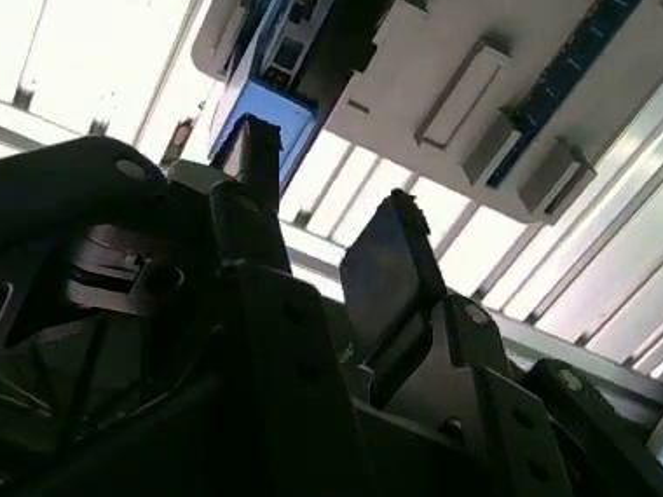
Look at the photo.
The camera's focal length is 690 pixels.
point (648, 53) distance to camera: 13 in.
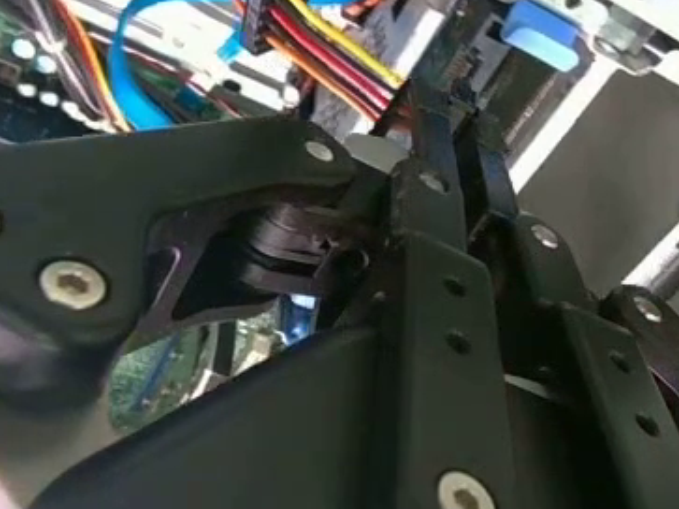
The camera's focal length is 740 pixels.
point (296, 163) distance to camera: 4 in.
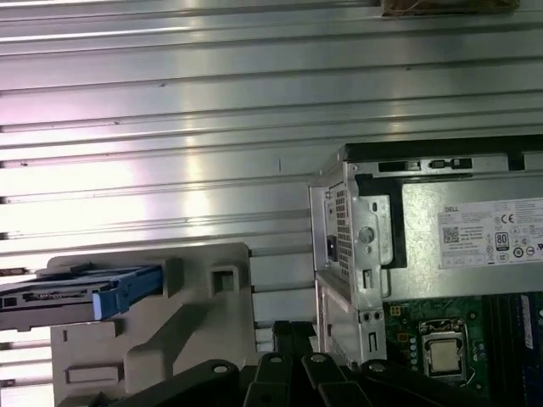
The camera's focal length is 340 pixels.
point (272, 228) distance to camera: 15 in.
